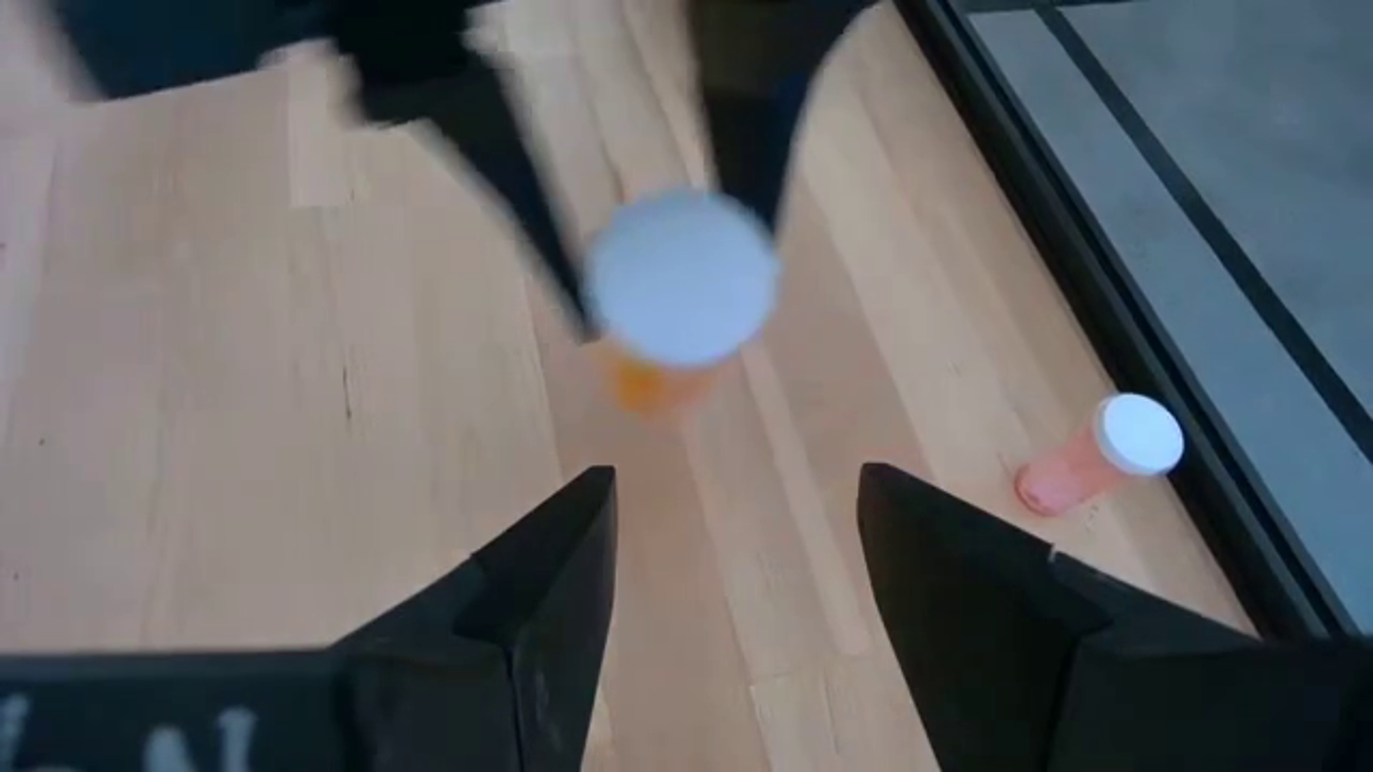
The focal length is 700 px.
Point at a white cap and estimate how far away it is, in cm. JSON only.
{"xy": [683, 269], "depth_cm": 16.6}
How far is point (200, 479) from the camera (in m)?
0.25
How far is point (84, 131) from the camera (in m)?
0.31
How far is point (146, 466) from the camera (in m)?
0.25
